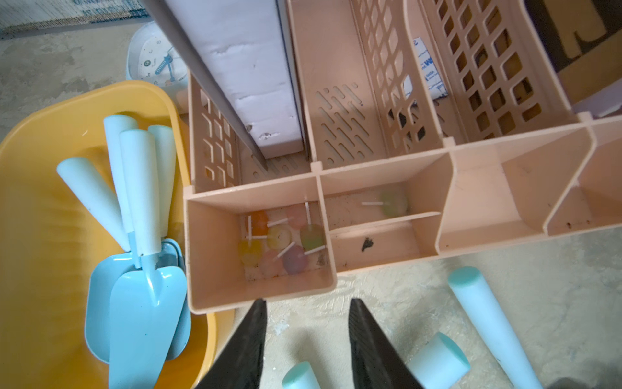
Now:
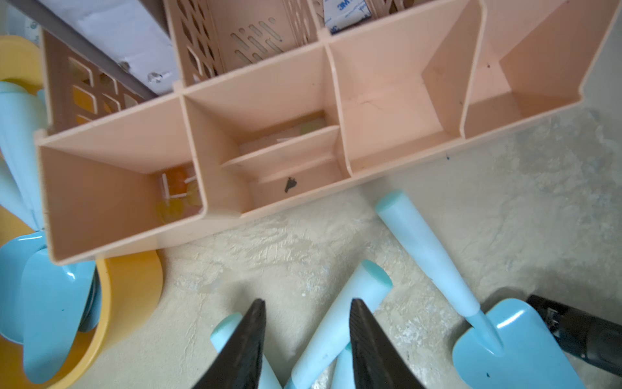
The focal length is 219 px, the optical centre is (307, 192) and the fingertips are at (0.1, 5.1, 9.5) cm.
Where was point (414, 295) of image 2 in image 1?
[476, 370]
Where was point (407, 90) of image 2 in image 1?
[487, 177]
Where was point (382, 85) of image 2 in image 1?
[465, 169]
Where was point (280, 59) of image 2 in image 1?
[407, 157]
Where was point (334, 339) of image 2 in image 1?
out of view
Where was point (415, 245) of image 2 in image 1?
[487, 325]
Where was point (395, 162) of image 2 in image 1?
[479, 247]
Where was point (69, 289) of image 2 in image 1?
[155, 315]
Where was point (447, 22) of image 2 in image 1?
[548, 140]
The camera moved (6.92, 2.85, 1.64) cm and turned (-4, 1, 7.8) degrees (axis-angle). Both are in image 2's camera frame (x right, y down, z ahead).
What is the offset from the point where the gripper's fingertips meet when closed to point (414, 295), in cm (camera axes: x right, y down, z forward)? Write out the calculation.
In image 1: (476, 370)
Lens distortion: small
With the camera's turn undone = (476, 370) rotated by (4, -1, -7.8) degrees = (482, 322)
Parallax in x = 482 - 414 = 68 px
Pixels from centre = 482 - 307 = 175 px
Depth = (focal length · move right - pixels from centre · move ahead) / parallax = (219 · 6.92 - 175 · 1.64) / 68 = (1515.48 - 287) / 68 = 1228.48 / 68 = 18.1 cm
Right of the camera ≈ 8.9 cm
Down from the camera ≈ 7.9 cm
Offset = (right, down, depth) - fingertips = (8.9, 7.9, 18.1) - (0.1, 5.1, 9.5) = (8.8, 2.8, 8.6) cm
Between the fingers? no
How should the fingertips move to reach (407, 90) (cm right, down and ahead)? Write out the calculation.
In image 1: (487, 177)
Lens distortion: small
With the camera's turn undone = (487, 177) rotated by (4, -1, -7.8) degrees = (478, 138)
Parallax in x = 478 - 407 = 71 px
Pixels from centre = 478 - 307 = 171 px
Depth = (focal length · move right - pixels from centre · move ahead) / parallax = (219 · 6.92 - 171 · 1.64) / 71 = (1515.48 - 280.44) / 71 = 1235.04 / 71 = 17.4 cm
Right of the camera ≈ 8.0 cm
Down from the camera ≈ -7.6 cm
Offset = (right, down, depth) - fingertips = (8.0, -7.6, 17.4) - (0.1, 5.1, 9.5) = (7.9, -12.7, 7.9) cm
Between the fingers? no
